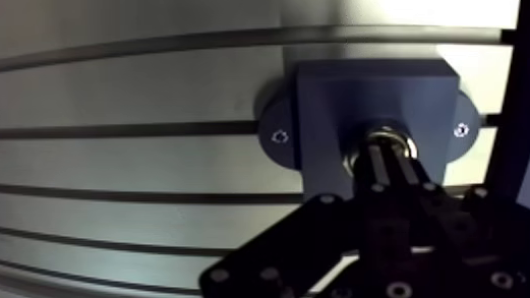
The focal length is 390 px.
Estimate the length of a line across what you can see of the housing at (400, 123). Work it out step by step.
Physical size ≈ 11.8 cm
Edges: (257, 134), (480, 117)
Size in the image = √((480 - 257)² + (134 - 117)²) = 224 px
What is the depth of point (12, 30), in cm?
17.6
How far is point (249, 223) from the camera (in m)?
0.243
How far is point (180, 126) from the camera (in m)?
0.215
